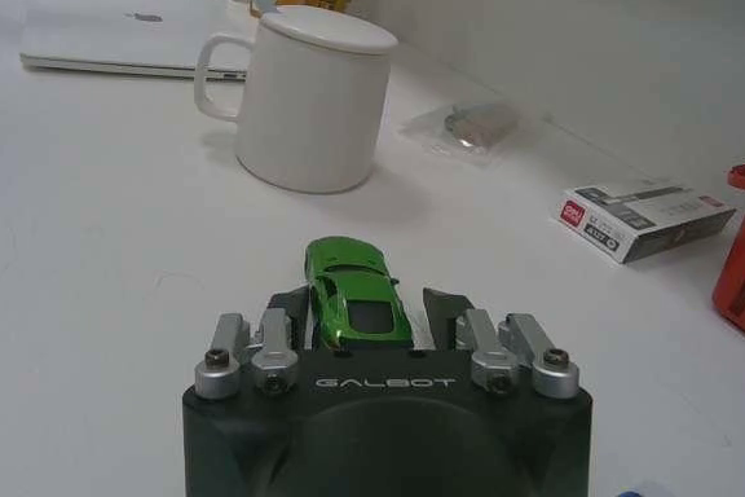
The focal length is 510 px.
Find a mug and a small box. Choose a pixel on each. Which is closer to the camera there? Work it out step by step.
Mug: at (317, 102), depth ≈ 28.6 cm
Small box: at (642, 219), depth ≈ 32.7 cm
Compare the depths: 28.6 < 32.7
Answer: mug
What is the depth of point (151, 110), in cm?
37.4
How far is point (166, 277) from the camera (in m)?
0.22
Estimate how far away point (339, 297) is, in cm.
20.0
